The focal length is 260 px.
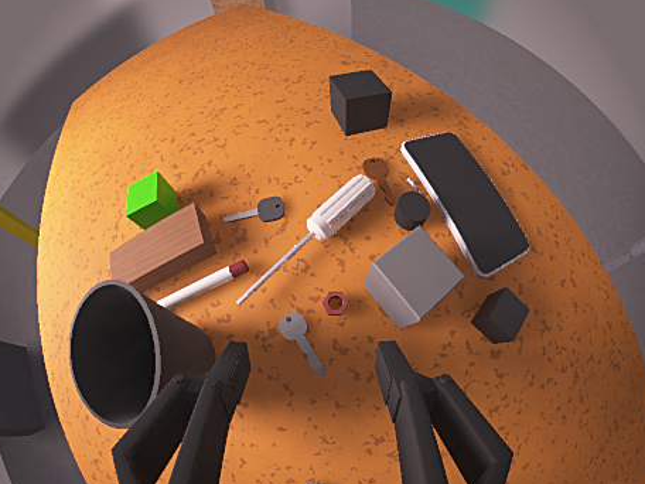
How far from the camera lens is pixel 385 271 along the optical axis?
0.137 m

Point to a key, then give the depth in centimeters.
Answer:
[299, 334], 17.3 centimeters

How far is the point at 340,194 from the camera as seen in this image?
0.195 metres

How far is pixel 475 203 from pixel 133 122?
486 mm

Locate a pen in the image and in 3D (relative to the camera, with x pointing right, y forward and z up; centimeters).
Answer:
(205, 285), at (-9.1, 18.5, -3.4)

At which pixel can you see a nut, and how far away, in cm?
[335,296], 18.0 cm

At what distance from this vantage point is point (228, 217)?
215 millimetres

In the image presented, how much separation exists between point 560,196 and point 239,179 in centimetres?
198.8

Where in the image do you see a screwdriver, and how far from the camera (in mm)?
(327, 221), 187 mm

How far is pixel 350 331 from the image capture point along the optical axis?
0.575ft

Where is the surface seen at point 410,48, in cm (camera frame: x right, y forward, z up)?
(88.8, 195.2, 191.1)

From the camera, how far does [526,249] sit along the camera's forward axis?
0.180m

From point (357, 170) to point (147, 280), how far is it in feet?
0.699

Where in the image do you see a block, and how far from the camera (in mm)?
(412, 278), 135 mm

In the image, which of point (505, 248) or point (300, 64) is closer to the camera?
point (505, 248)

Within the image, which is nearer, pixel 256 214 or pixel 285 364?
pixel 285 364

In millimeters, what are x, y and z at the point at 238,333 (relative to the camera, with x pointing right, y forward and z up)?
(-63, 179, -69)

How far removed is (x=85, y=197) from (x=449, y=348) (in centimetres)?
46.5

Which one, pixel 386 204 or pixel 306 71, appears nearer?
pixel 386 204

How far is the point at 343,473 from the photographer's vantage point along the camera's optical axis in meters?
0.132

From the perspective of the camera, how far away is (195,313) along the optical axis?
0.610 feet

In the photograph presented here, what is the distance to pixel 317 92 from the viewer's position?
0.934 feet

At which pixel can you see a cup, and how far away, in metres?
(128,351), 0.140 metres
